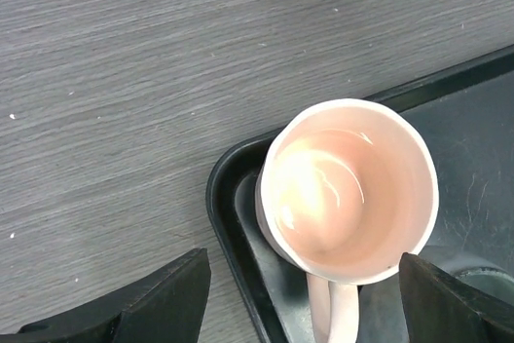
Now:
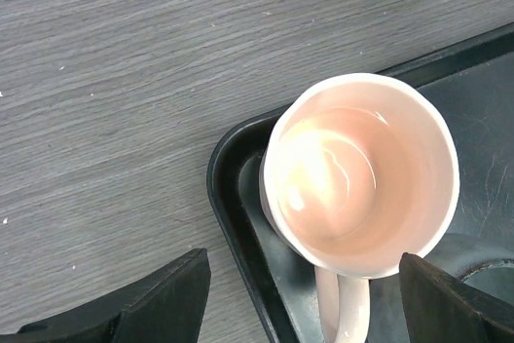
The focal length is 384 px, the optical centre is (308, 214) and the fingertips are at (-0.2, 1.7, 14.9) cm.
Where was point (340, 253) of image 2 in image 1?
[332, 264]
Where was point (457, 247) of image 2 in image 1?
[439, 256]
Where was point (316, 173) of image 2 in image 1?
[308, 191]
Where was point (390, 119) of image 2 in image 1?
[375, 139]
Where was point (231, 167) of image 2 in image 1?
[228, 185]
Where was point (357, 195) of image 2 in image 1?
[347, 210]
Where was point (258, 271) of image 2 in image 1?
[253, 283]
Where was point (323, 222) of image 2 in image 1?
[316, 236]
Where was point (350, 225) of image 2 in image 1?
[341, 238]
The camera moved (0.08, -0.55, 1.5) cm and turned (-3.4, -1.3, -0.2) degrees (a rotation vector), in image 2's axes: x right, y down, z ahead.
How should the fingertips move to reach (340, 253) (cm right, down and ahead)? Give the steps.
Same point in image 1: (332, 264)
Lens distortion: small, but there's too little parallax to triangulate reliably
Estimated depth ≈ 19.4 cm
Right of the camera = (x - centre x) × depth / focal length = (340 - 308) × 19.4 / 384 = 1.6 cm
Down from the camera = (y - centre y) × depth / focal length = (253 - 214) × 19.4 / 384 = 2.0 cm
From the fingertips = (right, down, depth) - fingertips = (1.6, 2.0, 19.4) - (-0.2, 1.7, 14.9) = (1.8, 0.3, 4.5) cm
Between the fingers? no
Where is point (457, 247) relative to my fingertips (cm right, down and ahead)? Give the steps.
Same point in image 1: (439, 256)
Lens distortion: small
Without the rotation = (439, 256) rotated by (3.4, 1.3, 0.2) degrees = (448, 234)
Parallax in y = 234 - 247 = -13 px
Pixels from centre = 234 - 214 = 20 px
Depth = (focal length × move down - pixels from centre × move ahead) / parallax = (384 × (-0.55) - 20 × 1.5) / (-13) = (-211.2 - 30) / (-13) = -241.2 / (-13) = 18.6 cm
Right of the camera = (x - centre x) × depth / focal length = (457 - 308) × 18.6 / 384 = 7.2 cm
Down from the camera = (y - centre y) × depth / focal length = (247 - 214) × 18.6 / 384 = 1.6 cm
From the fingertips = (right, down, depth) - fingertips = (7.2, 1.6, 18.6) - (-0.2, 1.7, 14.9) = (7.4, -0.1, 3.7) cm
Between the fingers? no
